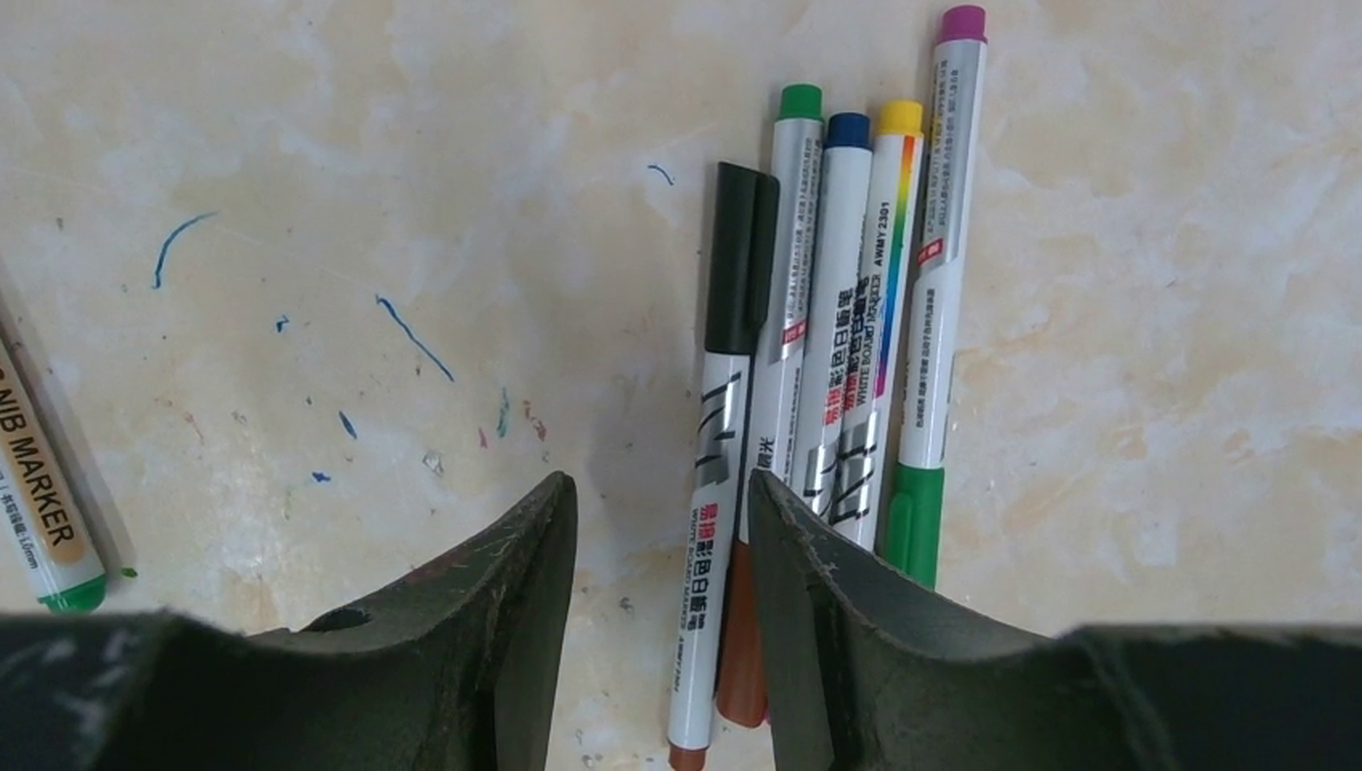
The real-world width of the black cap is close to 0.5 in.
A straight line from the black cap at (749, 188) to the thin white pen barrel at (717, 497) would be 2.7 in long.
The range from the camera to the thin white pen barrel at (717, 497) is 6.2 in.
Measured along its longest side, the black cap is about 1.6 in.
